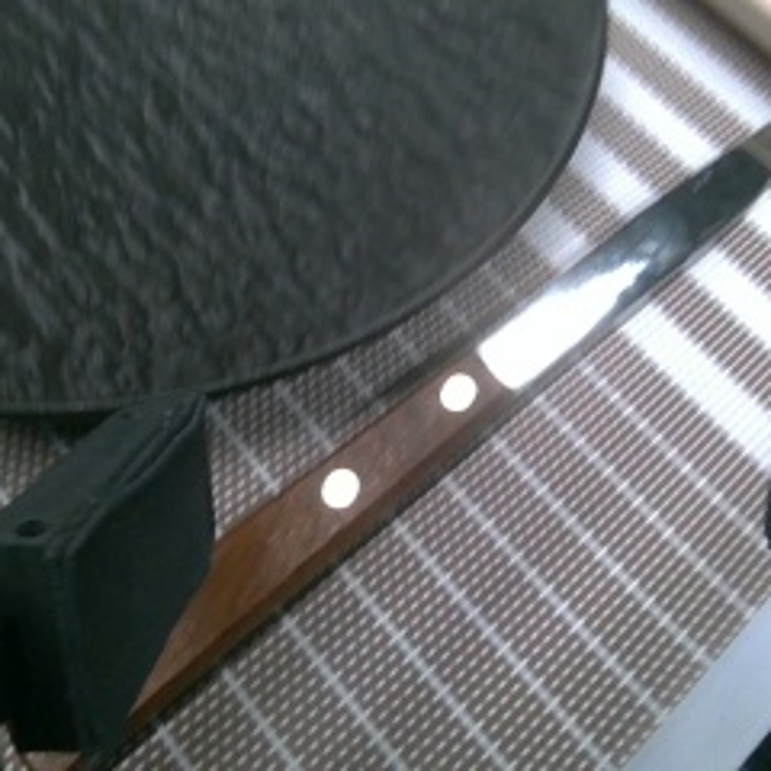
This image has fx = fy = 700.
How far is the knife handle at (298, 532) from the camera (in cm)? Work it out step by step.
Real span ≈ 1.5 cm
Endpoints: (273, 502), (327, 566)
Apparent span = √((327 - 273)² + (566 - 502)²) = 84 px
Distance from the camera = focal length × real span / apparent span = 700 × 1.5 / 84 = 12.5 cm
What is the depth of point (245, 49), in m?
0.160
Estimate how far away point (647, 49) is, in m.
0.181
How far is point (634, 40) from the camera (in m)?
0.182
